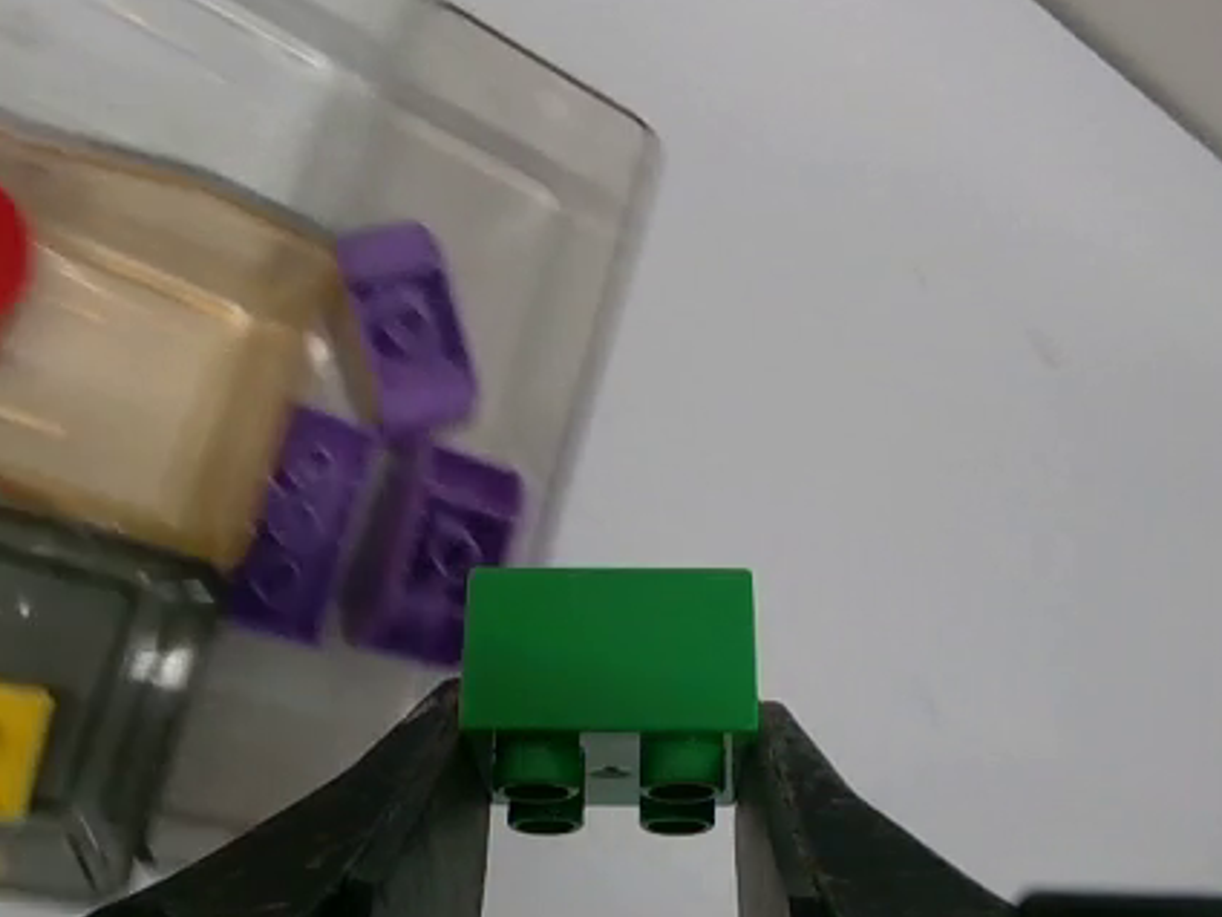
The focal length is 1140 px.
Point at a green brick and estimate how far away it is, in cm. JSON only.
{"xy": [612, 679], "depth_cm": 12.4}
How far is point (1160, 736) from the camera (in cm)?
54.6
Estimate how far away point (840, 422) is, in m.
0.436
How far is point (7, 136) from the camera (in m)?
0.251
